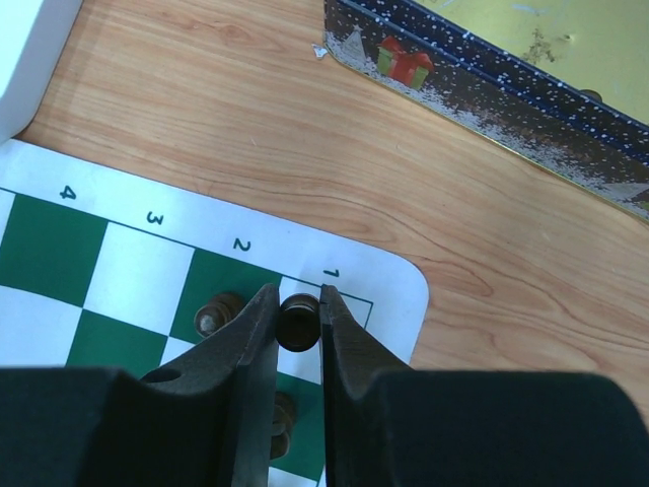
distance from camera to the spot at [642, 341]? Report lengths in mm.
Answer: 176 millimeters
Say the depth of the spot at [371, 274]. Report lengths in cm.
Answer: 17.5 centimeters
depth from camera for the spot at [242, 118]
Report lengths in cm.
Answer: 17.7 centimeters
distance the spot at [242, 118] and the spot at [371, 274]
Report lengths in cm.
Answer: 8.2 centimeters
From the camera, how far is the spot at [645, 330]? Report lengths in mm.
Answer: 176 millimeters
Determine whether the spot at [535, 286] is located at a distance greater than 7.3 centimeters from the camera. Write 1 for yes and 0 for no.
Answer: 1
